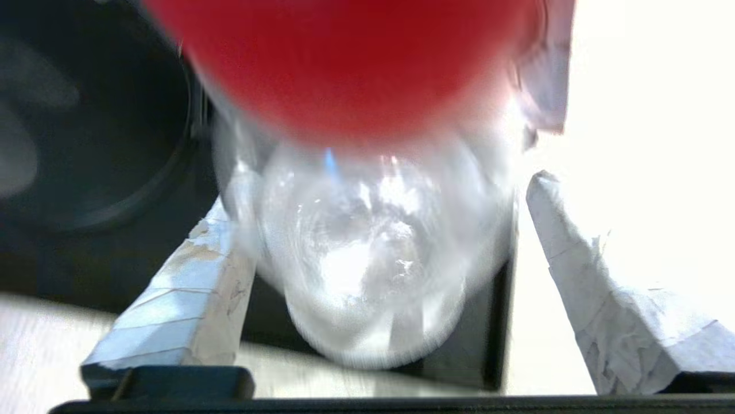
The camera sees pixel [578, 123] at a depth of 23.8 centimeters.
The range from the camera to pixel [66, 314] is 22.1 centimeters.
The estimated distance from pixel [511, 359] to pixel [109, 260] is 24.7 centimeters.
